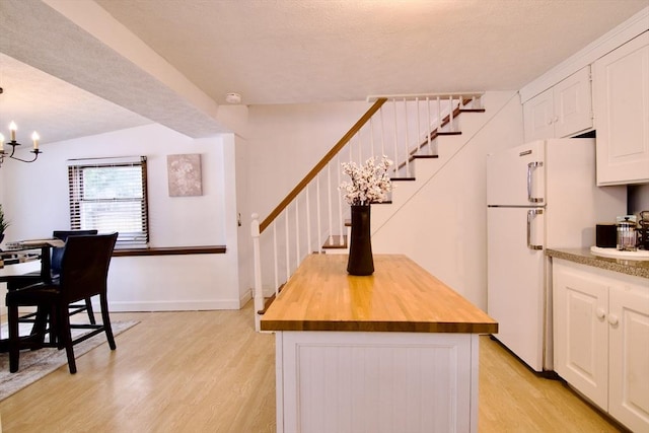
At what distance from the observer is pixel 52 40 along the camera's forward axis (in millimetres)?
1614

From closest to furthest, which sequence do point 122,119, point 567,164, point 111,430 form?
1. point 111,430
2. point 567,164
3. point 122,119

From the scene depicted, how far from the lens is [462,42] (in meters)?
2.08

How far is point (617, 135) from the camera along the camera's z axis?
6.35ft

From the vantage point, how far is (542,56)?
7.55ft

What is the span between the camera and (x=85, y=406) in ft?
6.59

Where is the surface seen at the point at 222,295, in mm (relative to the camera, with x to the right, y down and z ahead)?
(-1218, 945, 3816)

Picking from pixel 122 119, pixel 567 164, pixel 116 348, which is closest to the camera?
pixel 567 164

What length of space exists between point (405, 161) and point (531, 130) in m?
1.17

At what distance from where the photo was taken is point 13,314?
2.39 m

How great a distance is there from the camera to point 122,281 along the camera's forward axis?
12.5ft

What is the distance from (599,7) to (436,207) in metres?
1.75

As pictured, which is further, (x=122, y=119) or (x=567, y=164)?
(x=122, y=119)

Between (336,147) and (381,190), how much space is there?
5.18 feet

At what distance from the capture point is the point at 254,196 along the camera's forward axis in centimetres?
423

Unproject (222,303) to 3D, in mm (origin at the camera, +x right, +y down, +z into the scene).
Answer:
(-1216, 1041, 3811)

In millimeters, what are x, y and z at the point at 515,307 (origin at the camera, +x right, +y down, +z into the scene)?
(1443, 689, 2410)

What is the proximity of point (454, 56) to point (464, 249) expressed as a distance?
173 centimetres

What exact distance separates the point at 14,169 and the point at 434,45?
511 centimetres

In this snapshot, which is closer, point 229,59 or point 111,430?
point 111,430

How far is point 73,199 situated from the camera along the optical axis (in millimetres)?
4004

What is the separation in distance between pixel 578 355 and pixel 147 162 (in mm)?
4543

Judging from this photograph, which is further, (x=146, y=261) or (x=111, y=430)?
(x=146, y=261)
